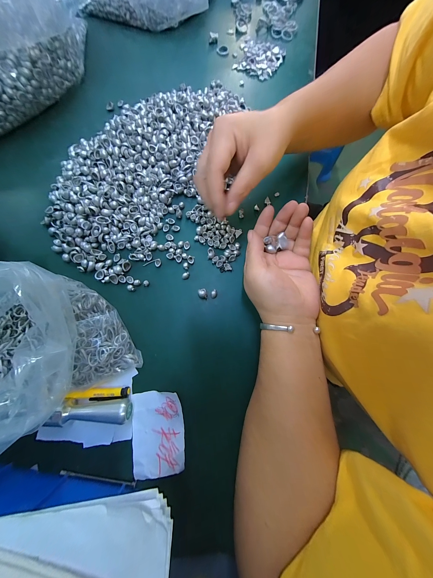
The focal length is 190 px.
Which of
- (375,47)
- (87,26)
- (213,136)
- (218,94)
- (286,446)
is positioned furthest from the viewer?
(87,26)

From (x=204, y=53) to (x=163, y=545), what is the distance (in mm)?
626

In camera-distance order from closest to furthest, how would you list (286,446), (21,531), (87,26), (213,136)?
(21,531) < (286,446) < (213,136) < (87,26)

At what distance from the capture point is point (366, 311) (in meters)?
0.141

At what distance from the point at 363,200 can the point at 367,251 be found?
0.054 m

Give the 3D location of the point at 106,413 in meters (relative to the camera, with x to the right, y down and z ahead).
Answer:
(-0.107, 0.121, 0.188)

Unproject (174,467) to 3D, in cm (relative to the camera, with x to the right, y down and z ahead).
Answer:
(-4.1, 17.3, 18.7)

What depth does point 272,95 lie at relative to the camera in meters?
0.337

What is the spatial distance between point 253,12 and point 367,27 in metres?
0.486

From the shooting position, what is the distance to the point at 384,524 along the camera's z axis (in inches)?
4.01

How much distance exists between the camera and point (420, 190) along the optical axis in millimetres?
151

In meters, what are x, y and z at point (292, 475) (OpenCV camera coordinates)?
(0.056, 0.137, 0.142)

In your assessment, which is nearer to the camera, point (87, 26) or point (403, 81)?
point (403, 81)

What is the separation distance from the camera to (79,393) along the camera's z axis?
19.7 cm

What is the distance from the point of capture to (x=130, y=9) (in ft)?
1.137

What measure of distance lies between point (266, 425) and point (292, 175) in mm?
322

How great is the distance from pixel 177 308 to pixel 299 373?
0.483 ft

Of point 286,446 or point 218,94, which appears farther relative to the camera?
point 218,94

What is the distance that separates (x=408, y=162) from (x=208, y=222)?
20.0cm

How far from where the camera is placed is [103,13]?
362mm

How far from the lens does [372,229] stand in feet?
0.545

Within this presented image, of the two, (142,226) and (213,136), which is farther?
(142,226)

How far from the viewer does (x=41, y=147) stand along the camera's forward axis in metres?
0.293
